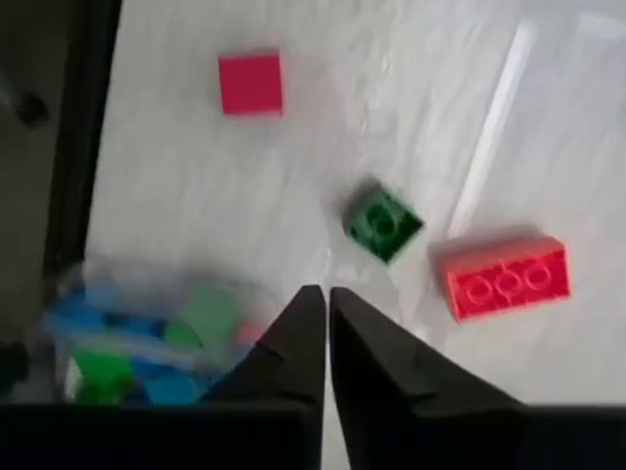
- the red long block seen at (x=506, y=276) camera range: 263 mm
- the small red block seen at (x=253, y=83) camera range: 227 mm
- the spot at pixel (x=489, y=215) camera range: 273 mm
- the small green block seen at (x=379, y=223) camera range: 257 mm
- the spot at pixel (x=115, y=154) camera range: 258 mm
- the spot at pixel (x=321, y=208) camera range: 271 mm
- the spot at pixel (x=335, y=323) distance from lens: 90 mm
